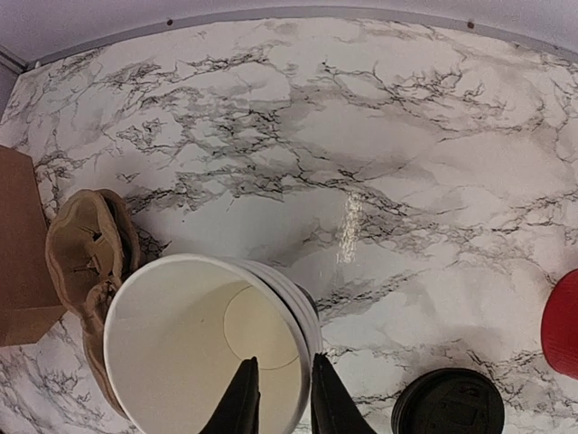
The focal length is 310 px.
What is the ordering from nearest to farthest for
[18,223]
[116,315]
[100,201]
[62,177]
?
1. [116,315]
2. [100,201]
3. [18,223]
4. [62,177]

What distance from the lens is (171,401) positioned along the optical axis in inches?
4.88

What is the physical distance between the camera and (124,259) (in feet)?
0.78

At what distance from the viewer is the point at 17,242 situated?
27.7 cm

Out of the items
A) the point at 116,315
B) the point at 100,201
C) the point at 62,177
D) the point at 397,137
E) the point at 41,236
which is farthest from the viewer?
the point at 62,177

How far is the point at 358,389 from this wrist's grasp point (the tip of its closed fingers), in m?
0.18

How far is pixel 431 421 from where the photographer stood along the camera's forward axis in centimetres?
17.6

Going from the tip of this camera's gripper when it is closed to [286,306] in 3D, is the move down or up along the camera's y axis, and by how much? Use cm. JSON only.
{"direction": "up", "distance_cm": 2.0}

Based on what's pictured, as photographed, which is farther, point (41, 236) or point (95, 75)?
point (95, 75)

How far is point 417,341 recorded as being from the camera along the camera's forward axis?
0.756 ft

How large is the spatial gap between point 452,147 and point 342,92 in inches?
4.63

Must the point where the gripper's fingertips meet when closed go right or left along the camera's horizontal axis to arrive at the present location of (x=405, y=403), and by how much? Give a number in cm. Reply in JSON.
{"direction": "right", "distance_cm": 9.2}

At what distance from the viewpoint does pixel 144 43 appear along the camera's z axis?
36.5 centimetres

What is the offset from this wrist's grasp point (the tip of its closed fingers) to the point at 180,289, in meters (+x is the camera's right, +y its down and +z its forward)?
(-0.050, -0.015, 0.050)

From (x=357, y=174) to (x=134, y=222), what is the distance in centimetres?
23.3

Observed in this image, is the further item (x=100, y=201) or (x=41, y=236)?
(x=41, y=236)

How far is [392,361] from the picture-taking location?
0.760 ft

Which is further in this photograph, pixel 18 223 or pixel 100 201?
pixel 18 223

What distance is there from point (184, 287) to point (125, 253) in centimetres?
13.0

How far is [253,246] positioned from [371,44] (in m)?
0.24

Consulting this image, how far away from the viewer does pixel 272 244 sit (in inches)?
10.73

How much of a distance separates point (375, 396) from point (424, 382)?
0.169ft

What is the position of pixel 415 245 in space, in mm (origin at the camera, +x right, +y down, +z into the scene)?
(114, 26, 246)

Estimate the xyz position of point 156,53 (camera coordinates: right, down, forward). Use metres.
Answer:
(-0.166, -0.213, 0.353)

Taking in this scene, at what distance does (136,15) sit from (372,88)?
0.37 meters

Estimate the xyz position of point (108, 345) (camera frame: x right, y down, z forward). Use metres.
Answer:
(-0.074, 0.056, 0.112)

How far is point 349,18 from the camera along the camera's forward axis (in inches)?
11.97
